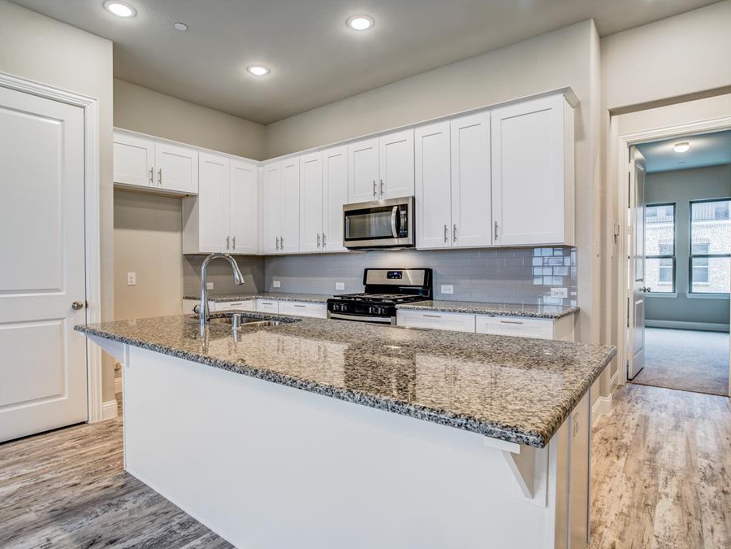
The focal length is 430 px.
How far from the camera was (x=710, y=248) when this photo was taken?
751cm

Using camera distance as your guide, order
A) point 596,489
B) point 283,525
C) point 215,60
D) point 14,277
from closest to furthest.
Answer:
point 283,525 → point 596,489 → point 14,277 → point 215,60

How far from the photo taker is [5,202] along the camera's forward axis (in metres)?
2.70

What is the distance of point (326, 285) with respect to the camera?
4.69m

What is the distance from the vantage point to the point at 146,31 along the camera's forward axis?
3.10m

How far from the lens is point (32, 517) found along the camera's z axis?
1.95 meters

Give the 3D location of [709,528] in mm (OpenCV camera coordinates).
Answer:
(1532, 1130, 1940)

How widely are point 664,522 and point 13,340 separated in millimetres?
3832

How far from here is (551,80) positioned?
128 inches

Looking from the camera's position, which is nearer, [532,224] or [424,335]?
[424,335]

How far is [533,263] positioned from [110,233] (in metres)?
3.27

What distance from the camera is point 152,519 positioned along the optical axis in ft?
6.30

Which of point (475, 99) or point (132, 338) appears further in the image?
point (475, 99)

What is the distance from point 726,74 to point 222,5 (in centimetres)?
339

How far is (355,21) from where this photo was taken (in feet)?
10.0

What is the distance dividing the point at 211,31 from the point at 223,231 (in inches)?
75.1

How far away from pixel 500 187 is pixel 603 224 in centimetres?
95

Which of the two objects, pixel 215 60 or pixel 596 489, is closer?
pixel 596 489

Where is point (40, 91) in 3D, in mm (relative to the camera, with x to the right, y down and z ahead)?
(-2210, -1241, 2827)

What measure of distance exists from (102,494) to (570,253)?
10.8 feet

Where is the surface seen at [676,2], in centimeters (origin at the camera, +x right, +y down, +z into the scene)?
(206, -181, 287)

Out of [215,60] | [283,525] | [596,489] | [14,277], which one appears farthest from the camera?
[215,60]

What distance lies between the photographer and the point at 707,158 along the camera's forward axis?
6802 millimetres
